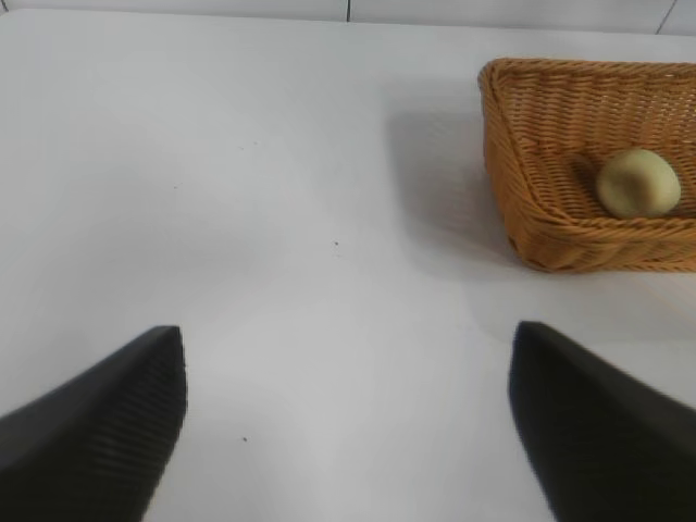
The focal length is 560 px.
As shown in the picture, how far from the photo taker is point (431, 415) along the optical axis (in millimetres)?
373

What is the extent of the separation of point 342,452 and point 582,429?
282 millimetres

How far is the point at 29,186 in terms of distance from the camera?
46.7 centimetres

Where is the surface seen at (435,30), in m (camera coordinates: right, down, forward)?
(0.096, -0.256, 0.671)

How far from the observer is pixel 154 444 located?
106 mm

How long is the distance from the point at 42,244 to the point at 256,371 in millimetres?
198

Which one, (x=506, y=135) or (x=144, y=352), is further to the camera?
(x=506, y=135)

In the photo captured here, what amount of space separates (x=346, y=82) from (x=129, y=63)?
22.3 cm

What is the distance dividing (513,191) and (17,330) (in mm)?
358

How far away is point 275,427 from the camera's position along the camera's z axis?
0.36 m

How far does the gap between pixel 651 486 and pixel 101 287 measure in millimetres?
405

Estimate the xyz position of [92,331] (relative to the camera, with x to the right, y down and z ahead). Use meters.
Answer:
(-0.181, 0.059, 0.390)

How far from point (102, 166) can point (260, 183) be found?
0.14 m

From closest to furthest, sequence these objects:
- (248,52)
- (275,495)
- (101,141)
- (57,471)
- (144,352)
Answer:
(57,471), (144,352), (275,495), (101,141), (248,52)

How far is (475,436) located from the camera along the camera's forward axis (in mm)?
368

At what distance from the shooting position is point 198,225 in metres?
0.46

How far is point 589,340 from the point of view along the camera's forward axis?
0.42 metres

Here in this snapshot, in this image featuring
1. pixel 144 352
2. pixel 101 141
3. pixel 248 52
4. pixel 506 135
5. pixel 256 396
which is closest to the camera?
pixel 144 352

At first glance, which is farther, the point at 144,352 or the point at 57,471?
the point at 144,352

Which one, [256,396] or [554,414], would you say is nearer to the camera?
[554,414]

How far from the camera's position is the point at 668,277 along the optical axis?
463 millimetres

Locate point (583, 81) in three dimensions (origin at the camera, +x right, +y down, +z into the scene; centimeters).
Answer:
(20.4, -14.7, 50.3)

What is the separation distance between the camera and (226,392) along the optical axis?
1.216 ft
